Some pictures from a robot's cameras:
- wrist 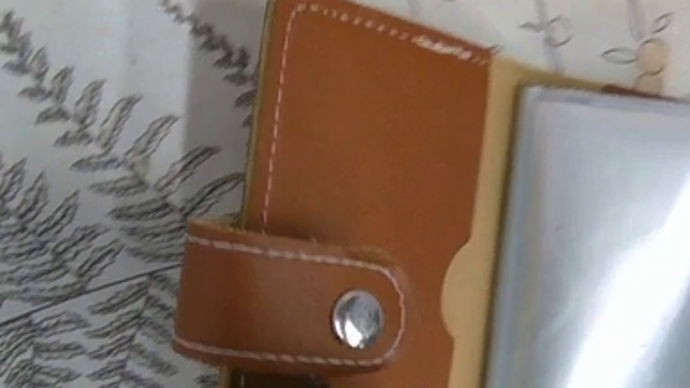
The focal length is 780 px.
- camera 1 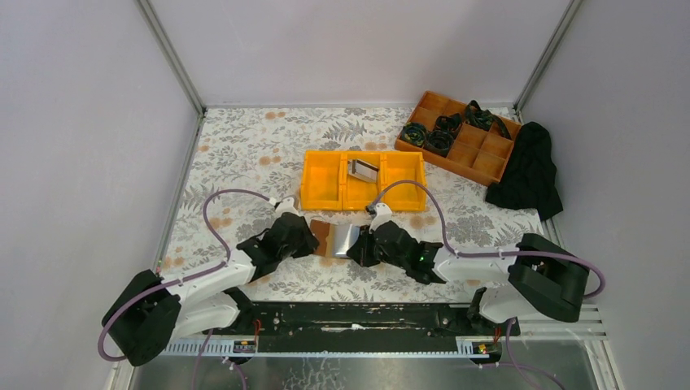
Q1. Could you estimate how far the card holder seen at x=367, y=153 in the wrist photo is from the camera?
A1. Approx. 6.0 inches.

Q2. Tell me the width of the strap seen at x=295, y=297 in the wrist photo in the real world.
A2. Approx. 0.9 inches.

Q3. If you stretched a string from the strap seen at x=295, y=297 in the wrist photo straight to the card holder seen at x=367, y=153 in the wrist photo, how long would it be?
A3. Approx. 1.5 inches.

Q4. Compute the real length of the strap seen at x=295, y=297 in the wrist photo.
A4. Approx. 1.5 inches.

